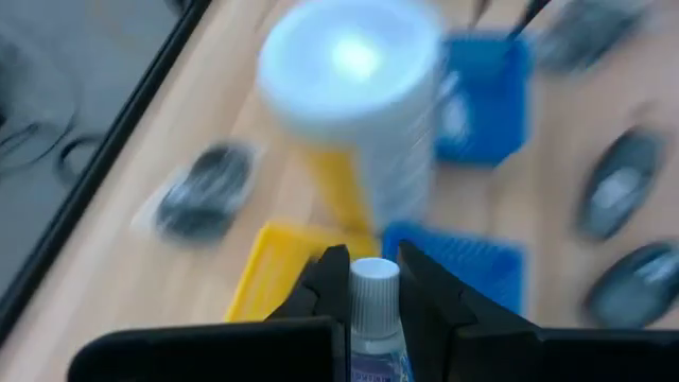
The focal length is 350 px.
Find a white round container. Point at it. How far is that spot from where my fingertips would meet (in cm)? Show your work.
Where the fingertips would meet: pixel (374, 255), depth ≈ 11.0 cm
White round container: pixel (347, 77), depth ≈ 18.4 cm
Ahead = object depth − fingertip depth = 18.4 − 11.0 = 7.4 cm
Right of the fingertips ≈ -0.7 cm
Down from the fingertips ≈ -8.2 cm
Straight-line distance = √(ahead² + right² + down²) = √(7.4² + (-0.7)² + (-8.2)²) = 11.1 cm
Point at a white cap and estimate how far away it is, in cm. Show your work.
Location: (373, 279)
Edge pixels: (375, 258), (375, 337)
Size in the image = 337 − 258 = 79 px
Real size ≈ 2.1 cm
Distance from the camera = focal length × real size ÷ size in the image = 350 × 2.1 ÷ 79 = 9.3 cm
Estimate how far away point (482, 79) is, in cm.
42.2
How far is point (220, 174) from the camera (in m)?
0.414
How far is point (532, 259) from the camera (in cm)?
32.7
